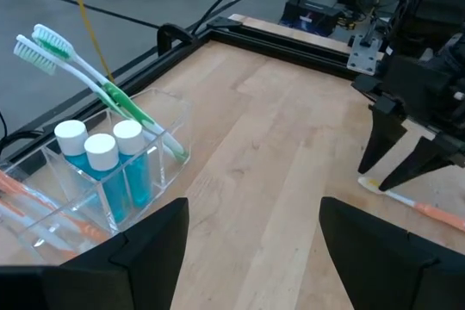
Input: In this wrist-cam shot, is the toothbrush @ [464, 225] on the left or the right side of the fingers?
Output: right
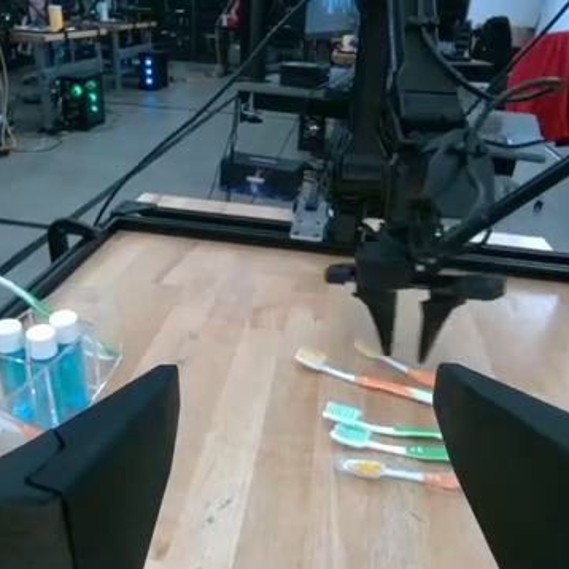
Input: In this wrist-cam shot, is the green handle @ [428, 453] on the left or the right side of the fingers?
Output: right
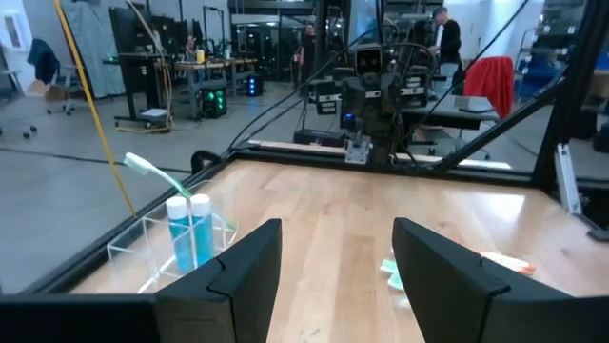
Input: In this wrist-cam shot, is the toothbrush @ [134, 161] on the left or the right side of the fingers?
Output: left
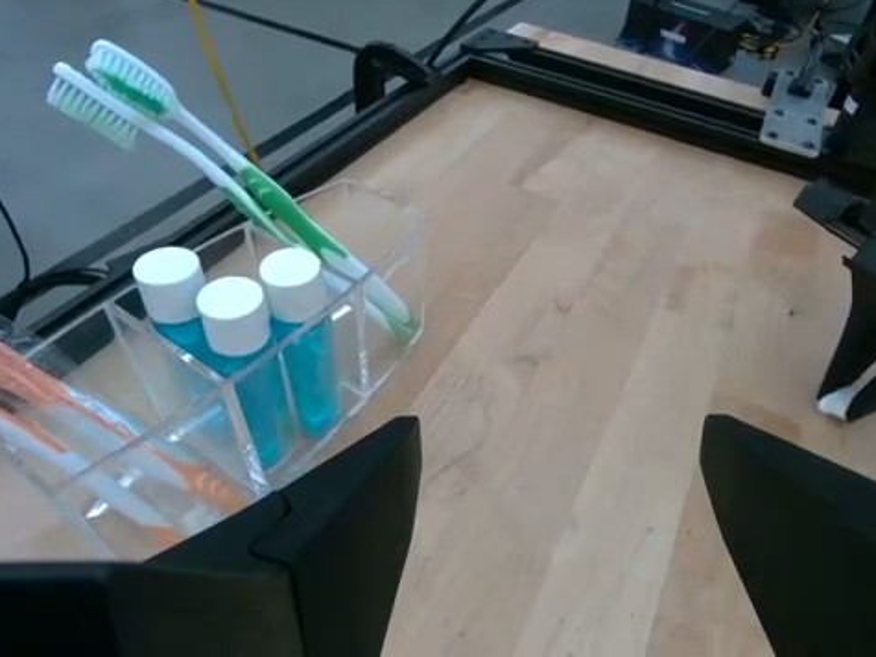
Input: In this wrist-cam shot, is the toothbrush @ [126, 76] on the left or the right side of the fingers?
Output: left
